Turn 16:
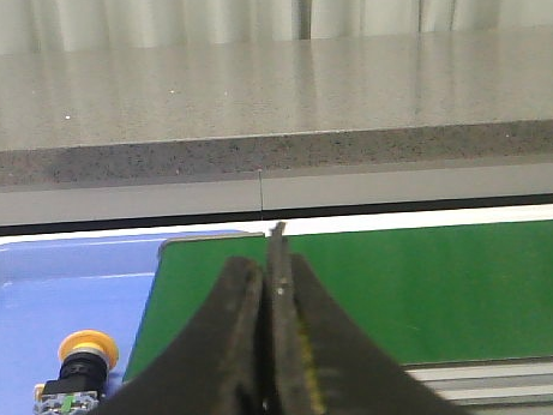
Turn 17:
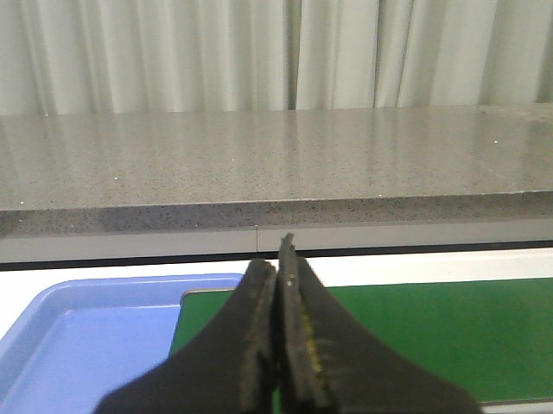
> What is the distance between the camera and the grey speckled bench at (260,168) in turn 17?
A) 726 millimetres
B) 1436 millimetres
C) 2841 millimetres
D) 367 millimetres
A
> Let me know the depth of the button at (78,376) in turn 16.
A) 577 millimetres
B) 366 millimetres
B
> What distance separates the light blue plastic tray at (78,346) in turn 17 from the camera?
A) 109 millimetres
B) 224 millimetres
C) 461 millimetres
C
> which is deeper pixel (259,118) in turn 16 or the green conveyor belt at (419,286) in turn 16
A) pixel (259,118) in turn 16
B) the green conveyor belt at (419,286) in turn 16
A
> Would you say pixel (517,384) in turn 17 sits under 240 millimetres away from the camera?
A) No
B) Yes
A
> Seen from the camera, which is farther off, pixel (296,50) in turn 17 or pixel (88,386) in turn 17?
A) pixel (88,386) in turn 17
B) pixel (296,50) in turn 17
B
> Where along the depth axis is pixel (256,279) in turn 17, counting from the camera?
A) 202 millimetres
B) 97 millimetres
B
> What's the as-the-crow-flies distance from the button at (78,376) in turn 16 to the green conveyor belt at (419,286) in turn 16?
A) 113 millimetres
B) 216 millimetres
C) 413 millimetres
B
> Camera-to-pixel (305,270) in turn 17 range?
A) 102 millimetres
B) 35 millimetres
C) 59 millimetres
A
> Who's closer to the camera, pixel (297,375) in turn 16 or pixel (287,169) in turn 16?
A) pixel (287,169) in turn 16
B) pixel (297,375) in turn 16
B
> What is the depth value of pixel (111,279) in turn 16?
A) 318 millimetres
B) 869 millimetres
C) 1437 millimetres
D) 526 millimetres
D
